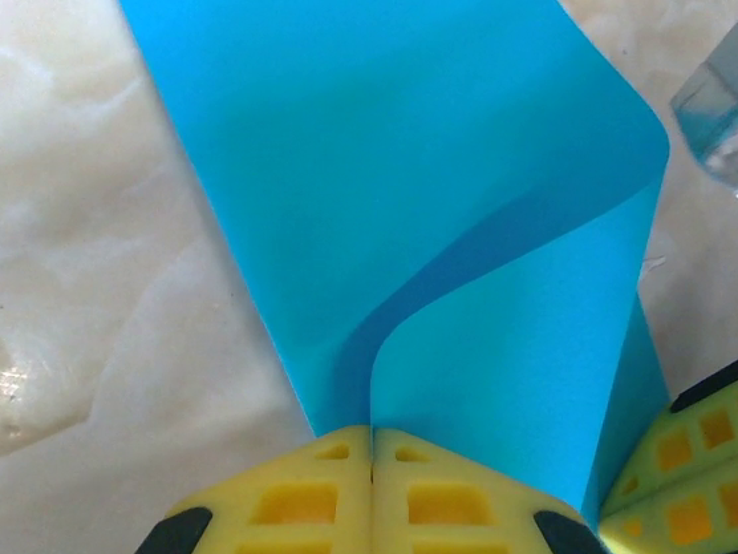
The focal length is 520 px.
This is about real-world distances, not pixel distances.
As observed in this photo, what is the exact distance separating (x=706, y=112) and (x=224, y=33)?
0.081 m

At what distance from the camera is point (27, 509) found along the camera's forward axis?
3.37 inches

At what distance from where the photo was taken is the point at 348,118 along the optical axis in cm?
10.4

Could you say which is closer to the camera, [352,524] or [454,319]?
[352,524]

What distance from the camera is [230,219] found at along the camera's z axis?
9.7cm

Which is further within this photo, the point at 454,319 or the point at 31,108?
the point at 454,319

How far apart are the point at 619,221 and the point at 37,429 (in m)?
0.126

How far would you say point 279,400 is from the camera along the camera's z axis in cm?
10.3

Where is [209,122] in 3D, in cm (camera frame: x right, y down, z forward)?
(-2.9, -2.8, 9.5)

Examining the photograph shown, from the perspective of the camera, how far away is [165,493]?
0.094 metres

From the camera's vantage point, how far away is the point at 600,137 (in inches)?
5.00

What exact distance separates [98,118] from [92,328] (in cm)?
3.6

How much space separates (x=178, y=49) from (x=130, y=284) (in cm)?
4.3

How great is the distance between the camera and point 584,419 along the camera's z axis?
11.6 centimetres

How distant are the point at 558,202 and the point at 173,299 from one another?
0.284ft

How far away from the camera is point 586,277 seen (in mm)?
117

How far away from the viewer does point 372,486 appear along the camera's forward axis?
2.80 inches

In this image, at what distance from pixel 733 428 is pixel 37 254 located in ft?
0.462

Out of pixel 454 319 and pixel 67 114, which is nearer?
pixel 67 114

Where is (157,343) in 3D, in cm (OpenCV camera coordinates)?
(-3.8, 1.2, 9.3)

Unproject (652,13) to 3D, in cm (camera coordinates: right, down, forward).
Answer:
(8.0, -7.5, 14.5)
